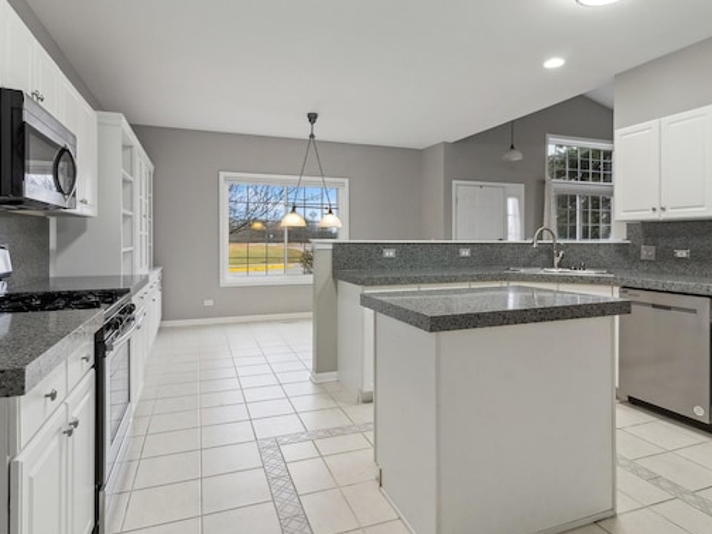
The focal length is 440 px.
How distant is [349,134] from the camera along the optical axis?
6.37 metres

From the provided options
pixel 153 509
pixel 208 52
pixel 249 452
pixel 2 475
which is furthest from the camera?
pixel 208 52

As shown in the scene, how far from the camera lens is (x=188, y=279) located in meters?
6.13

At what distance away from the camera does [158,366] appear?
4.19m

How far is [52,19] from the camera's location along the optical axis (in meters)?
3.11

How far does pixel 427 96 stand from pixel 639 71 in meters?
1.96

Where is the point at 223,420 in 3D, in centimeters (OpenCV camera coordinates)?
(-87, 101, 297)

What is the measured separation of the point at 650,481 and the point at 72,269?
3849 millimetres

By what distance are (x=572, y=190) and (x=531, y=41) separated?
4411 millimetres

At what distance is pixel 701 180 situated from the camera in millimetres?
3061

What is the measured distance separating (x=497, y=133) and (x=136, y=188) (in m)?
5.28

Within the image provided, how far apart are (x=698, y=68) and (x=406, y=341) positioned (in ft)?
11.5

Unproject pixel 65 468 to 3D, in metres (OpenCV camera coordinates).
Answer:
(-0.88, 0.61, 1.38)

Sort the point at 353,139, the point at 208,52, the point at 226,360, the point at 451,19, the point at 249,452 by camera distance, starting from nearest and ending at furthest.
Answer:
the point at 249,452
the point at 451,19
the point at 208,52
the point at 226,360
the point at 353,139

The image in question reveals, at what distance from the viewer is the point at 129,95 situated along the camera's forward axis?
468cm

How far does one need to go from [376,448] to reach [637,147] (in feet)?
10.3

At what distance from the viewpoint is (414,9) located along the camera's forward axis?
9.65 ft

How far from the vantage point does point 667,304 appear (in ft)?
9.08

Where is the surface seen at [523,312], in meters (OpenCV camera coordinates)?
(0.62, 0.17, 1.62)

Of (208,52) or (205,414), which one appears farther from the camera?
(208,52)

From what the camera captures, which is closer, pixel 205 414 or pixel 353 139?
pixel 205 414

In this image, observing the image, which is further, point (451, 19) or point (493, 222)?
point (493, 222)

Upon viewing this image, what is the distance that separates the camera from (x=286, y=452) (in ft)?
8.24
